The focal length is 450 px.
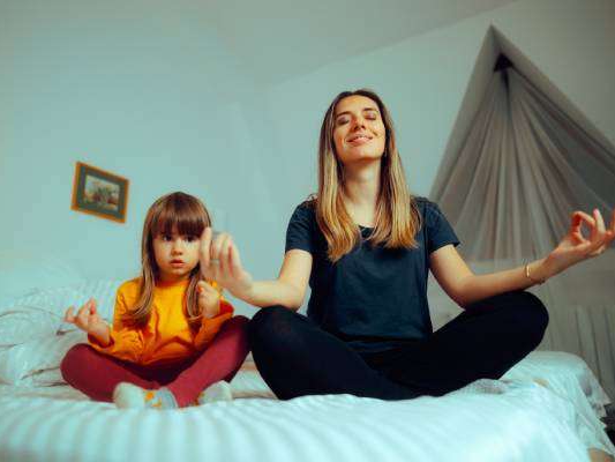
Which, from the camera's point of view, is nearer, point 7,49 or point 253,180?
point 7,49

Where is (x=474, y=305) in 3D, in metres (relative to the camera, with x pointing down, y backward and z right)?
(0.14, -0.88, 0.32)

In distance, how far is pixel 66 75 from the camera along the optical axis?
6.85 feet

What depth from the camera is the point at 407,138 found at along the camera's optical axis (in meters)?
2.58

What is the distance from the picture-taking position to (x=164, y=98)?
2.56 m

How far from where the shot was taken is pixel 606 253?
233cm

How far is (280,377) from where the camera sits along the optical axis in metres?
0.77

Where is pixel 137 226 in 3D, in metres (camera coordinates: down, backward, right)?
(-0.02, -2.36, -0.89)

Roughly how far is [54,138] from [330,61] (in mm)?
1537

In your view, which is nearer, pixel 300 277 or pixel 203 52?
pixel 300 277

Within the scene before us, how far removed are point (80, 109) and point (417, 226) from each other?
177 centimetres

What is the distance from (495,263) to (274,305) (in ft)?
6.48

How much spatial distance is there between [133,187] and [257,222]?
0.98 m

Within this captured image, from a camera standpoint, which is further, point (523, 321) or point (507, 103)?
point (507, 103)

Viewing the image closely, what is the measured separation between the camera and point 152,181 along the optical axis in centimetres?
245

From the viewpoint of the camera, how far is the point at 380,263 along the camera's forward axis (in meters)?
1.07

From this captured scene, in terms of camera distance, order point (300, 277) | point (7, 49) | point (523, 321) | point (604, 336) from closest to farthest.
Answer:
1. point (523, 321)
2. point (300, 277)
3. point (7, 49)
4. point (604, 336)

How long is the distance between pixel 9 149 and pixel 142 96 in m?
0.77

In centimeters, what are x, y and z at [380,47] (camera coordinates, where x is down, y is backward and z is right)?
(-101, -249, 40)

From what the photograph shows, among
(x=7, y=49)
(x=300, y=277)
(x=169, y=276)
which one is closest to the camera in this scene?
(x=300, y=277)

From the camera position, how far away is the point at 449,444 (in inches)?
16.0

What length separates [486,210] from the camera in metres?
2.52

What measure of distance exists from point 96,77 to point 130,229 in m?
0.76
